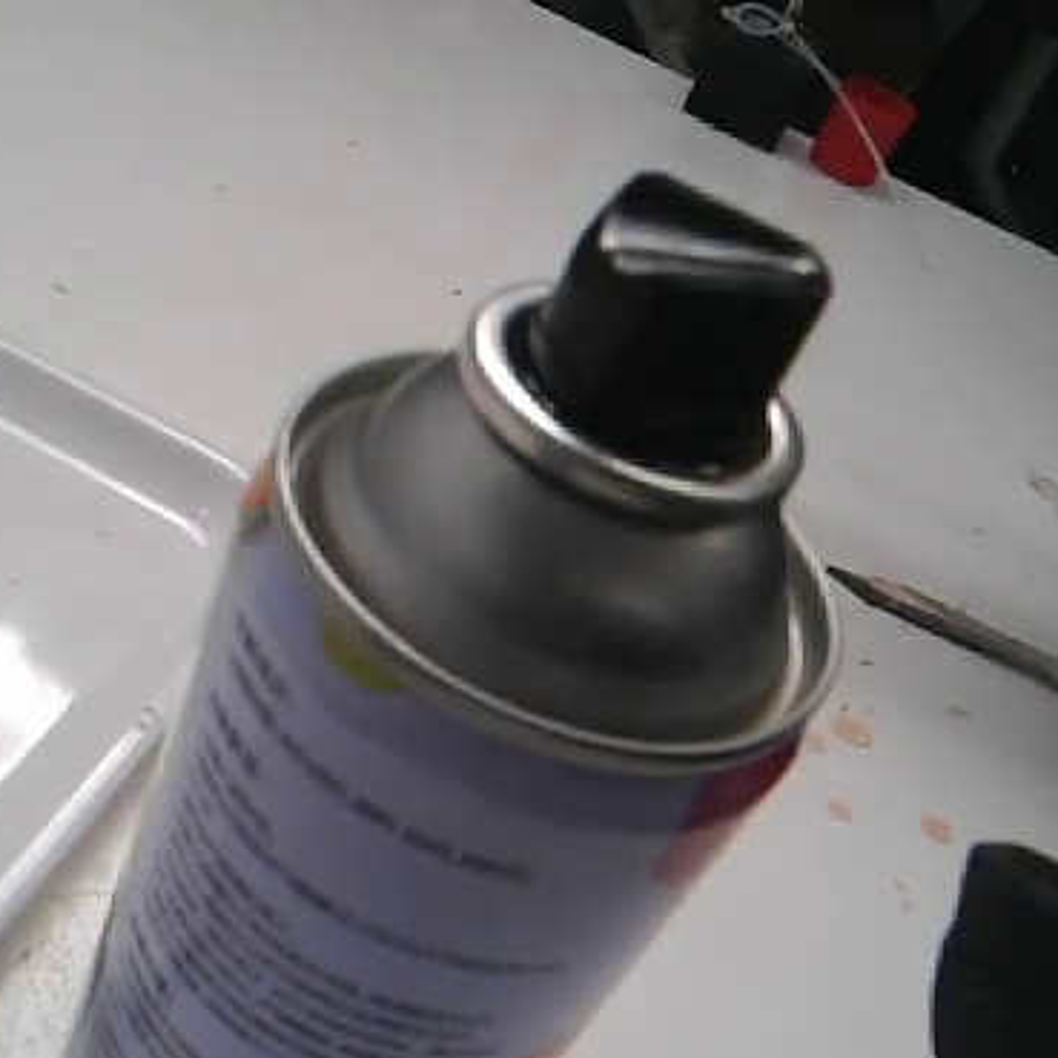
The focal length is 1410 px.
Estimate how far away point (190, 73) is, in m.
0.478
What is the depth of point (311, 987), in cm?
13.8
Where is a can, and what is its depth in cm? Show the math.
Position in the image: (445, 893)
Opposite edges: (203, 645), (687, 887)
Apparent span = sqrt((687 - 203)^2 + (887 - 645)^2) = 541 px
True span: about 5.1 cm
Depth = focal length * true span / apparent span = 1410 * 5.1 / 541 = 13.3 cm
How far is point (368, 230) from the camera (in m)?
0.440
